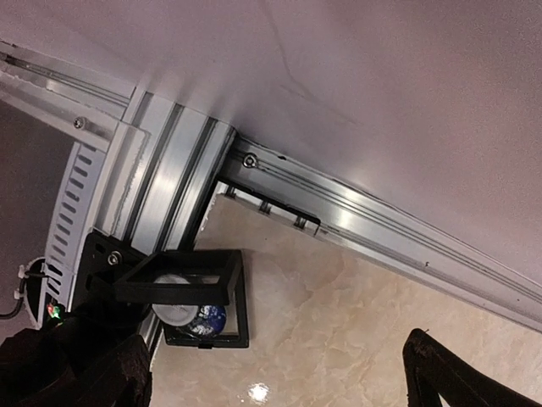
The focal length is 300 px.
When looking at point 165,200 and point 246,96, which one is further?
point 165,200

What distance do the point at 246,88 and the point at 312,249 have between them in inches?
5.13

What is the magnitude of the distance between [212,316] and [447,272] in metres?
0.231

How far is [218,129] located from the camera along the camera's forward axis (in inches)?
8.50

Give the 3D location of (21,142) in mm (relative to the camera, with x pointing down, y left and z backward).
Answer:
(-61, 249, -220)

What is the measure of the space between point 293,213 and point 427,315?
0.481 ft

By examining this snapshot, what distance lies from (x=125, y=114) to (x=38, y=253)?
0.164 meters

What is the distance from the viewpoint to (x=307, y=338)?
0.739 feet

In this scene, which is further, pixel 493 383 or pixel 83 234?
pixel 83 234

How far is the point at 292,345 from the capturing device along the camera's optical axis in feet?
0.742

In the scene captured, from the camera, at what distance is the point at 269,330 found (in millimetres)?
226

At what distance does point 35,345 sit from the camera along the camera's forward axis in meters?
0.123

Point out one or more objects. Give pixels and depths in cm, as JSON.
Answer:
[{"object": "small round brooch", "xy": [196, 314], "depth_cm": 21.0}, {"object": "aluminium frame rail", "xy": [169, 178], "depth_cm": 22.0}, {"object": "black square-framed display case", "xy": [207, 342], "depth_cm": 21.8}]

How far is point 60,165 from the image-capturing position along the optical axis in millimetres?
221

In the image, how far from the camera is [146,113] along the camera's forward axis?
0.711 feet

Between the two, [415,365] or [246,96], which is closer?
[415,365]

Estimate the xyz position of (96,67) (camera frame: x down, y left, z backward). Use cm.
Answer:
(-10.8, 13.9, -19.2)

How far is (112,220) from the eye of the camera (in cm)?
22.0
